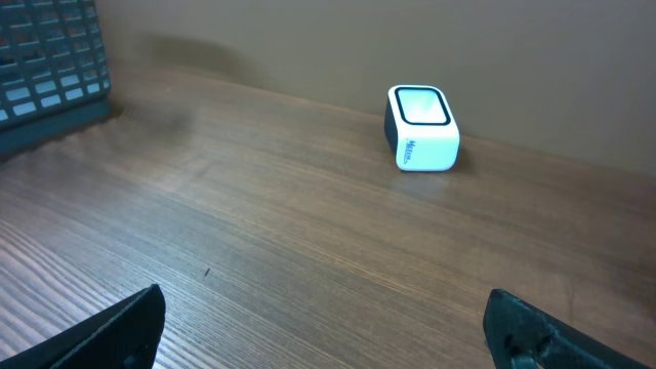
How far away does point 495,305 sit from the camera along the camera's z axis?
90 mm

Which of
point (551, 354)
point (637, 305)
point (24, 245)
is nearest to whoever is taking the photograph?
point (551, 354)

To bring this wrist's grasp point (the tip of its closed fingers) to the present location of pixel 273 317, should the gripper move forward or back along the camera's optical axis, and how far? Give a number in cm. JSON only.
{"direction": "forward", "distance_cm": 18.5}

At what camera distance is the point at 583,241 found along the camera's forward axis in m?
0.372

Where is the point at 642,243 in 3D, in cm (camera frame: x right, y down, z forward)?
(36.1, 6.8, 37.5)

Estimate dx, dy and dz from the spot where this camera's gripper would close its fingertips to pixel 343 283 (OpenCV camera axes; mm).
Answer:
(18, 59, 218)

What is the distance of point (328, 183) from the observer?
1.460ft

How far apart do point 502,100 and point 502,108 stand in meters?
0.012

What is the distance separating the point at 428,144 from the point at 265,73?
16.31 inches

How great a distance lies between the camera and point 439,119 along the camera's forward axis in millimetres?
470

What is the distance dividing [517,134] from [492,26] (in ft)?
0.589

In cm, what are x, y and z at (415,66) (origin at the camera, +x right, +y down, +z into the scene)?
(15.6, -20.2, 57.0)

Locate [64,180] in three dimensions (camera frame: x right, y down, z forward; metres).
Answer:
(-0.337, -0.003, 0.426)

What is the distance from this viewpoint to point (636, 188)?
0.469 metres

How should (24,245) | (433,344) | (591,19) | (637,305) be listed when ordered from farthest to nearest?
(591,19), (24,245), (637,305), (433,344)

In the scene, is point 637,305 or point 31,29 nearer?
point 637,305

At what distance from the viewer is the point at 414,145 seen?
0.458 metres

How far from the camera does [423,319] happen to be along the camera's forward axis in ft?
0.932

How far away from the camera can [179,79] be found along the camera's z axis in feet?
2.510

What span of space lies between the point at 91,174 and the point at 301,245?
1.016 feet

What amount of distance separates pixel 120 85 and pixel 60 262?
1.760 feet

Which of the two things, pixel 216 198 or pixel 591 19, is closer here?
pixel 216 198

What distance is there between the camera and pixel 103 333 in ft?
0.227

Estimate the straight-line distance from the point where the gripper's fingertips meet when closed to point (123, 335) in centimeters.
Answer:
5.0

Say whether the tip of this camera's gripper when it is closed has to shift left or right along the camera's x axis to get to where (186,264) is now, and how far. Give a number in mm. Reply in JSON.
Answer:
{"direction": "left", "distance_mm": 135}

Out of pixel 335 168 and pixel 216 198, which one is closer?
pixel 216 198

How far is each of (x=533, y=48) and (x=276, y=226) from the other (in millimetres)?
449
